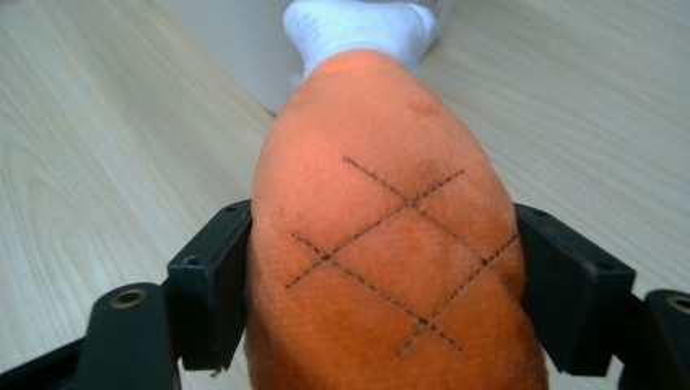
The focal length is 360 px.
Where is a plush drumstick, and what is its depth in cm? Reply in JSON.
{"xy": [386, 273], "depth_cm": 6.8}
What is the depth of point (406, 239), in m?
0.070
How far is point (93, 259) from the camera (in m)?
0.198
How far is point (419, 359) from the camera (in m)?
0.065
